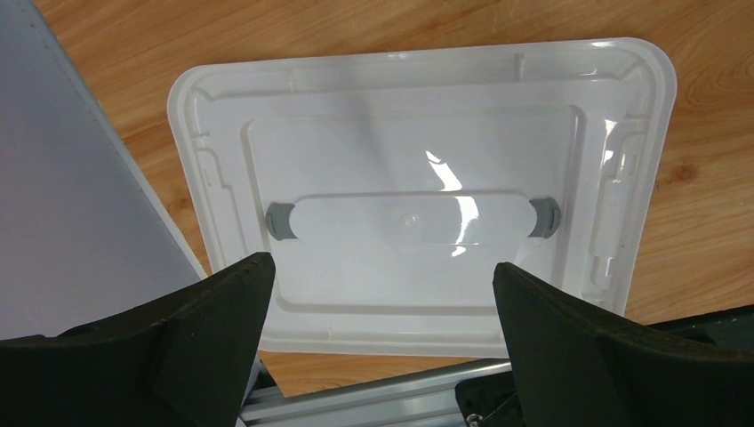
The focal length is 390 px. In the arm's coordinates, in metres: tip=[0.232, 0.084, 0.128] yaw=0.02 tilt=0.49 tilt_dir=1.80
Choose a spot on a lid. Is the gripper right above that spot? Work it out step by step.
Lid: at (397, 168)
Going straight down, the gripper lands at: (404, 179)
Error right in the image ≈ -0.006 m
Error up in the image ≈ 0.007 m
Image right, in the arm's axes = (cos(yaw), sin(yaw)) = (cos(0.02), sin(0.02)) = (1.000, 0.020)
Image up, in the arm's axes = (-sin(yaw), cos(yaw)) = (-0.020, 1.000)
Move = error right × image right + error up × image up = -0.006 × (1.000, 0.020) + 0.007 × (-0.020, 1.000) = (-0.006, 0.007) m
Goal = tip + move = (0.232, 0.084) + (-0.006, 0.007) = (0.226, 0.091) m
Distance to move = √((-0.006)² + 0.007²) = 0.009 m
Lined up (within 0.02 m)? 0.009 < 0.02, so yes
